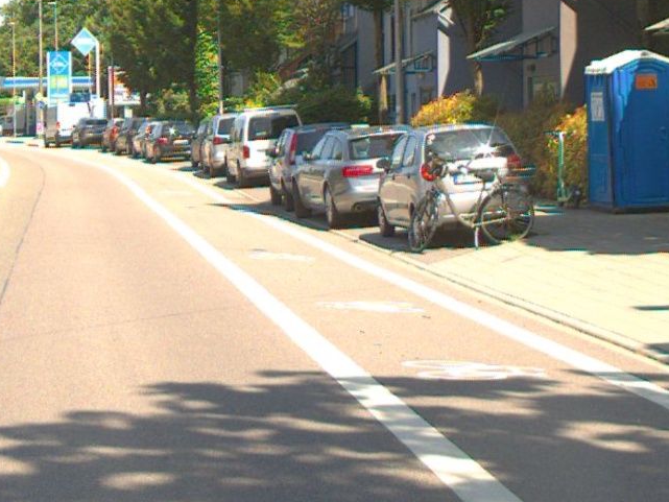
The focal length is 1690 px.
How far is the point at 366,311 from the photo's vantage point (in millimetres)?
14308

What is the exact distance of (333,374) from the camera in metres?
10.6

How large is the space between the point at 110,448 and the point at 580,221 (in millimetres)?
16027

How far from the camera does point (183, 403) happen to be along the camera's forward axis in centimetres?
936

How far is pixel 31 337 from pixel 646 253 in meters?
9.51

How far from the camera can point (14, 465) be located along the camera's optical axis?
752cm

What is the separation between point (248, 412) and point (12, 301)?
18.0 ft

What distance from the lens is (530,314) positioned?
14.7 m

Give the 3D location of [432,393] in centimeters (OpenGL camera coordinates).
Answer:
(55, -78, -1004)

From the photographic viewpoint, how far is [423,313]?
47.7ft

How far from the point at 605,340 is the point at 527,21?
945 inches

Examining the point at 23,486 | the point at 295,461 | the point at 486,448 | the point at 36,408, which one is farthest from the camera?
the point at 36,408

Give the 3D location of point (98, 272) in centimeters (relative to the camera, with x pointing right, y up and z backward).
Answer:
(-238, -22, -1701)

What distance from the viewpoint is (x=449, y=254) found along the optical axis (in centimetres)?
2090

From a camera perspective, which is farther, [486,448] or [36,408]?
[36,408]

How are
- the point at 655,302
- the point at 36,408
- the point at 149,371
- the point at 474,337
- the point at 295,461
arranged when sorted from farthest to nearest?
the point at 655,302 > the point at 474,337 > the point at 149,371 > the point at 36,408 > the point at 295,461

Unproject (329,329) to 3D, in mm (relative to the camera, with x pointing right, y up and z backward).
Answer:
(-51, -561, -12954)

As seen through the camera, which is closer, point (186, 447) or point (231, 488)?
point (231, 488)

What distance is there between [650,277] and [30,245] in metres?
7.26

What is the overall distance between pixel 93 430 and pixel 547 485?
227 cm

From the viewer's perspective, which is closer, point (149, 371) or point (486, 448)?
point (486, 448)

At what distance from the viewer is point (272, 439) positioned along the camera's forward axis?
8324 mm

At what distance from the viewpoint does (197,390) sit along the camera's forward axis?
9641mm
